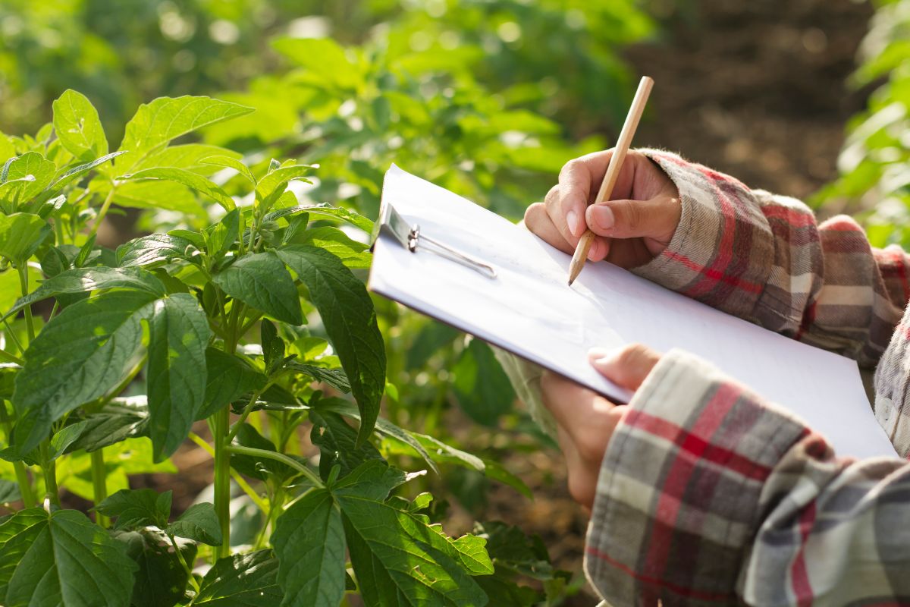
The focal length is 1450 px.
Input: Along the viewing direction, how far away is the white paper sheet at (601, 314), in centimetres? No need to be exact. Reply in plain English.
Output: The white paper sheet at (601, 314) is at a depth of 74 cm.
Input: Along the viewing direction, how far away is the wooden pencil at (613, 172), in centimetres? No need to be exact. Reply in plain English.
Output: The wooden pencil at (613, 172) is at a depth of 78 cm.
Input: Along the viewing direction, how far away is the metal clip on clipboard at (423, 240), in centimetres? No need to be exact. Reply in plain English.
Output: The metal clip on clipboard at (423, 240) is at a depth of 70 cm.
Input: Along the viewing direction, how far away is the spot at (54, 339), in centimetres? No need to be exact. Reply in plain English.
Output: The spot at (54, 339) is at a depth of 65 cm.
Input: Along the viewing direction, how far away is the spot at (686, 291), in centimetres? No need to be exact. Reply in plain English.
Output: The spot at (686, 291) is at a depth of 82 cm.
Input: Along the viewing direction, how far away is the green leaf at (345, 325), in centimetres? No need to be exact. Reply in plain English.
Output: The green leaf at (345, 325) is at a depth of 69 cm.
